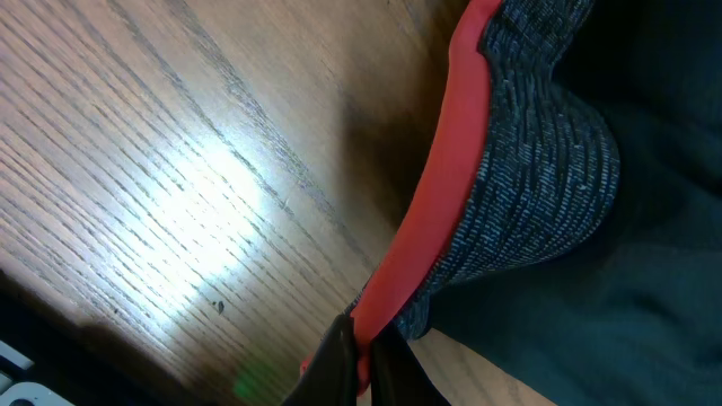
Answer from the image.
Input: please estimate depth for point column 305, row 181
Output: Its depth is about 16 centimetres.
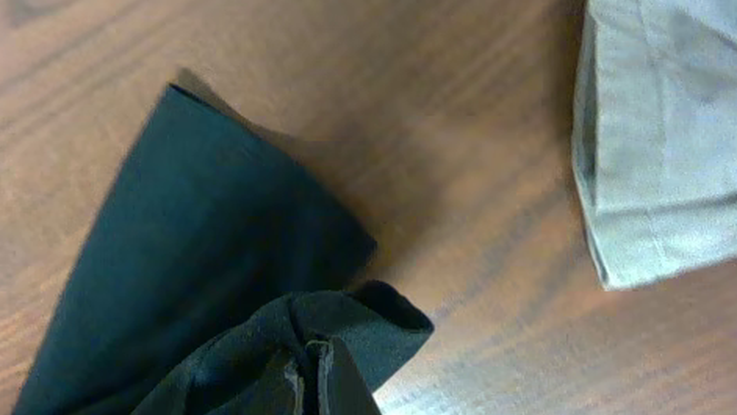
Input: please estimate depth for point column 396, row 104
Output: Its depth is about 21 centimetres.
